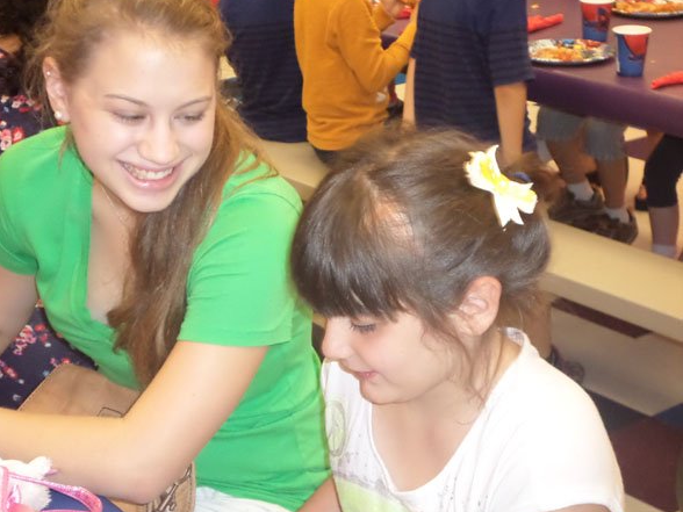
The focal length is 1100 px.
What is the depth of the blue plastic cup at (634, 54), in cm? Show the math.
Edges: (631, 24), (631, 77)
True size ≈ 12.2 cm
Size in the image = 77 - 24 = 53 px
Distance from the camera = focal length · true size / size in the image = 1100 · 12.2 / 53 = 253.2 cm
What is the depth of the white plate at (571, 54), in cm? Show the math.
Edges: (528, 53), (614, 53)
True size ≈ 21.6 cm
Size in the image = 614 - 528 = 86 px
Distance from the camera = focal length · true size / size in the image = 1100 · 21.6 / 86 = 276.3 cm
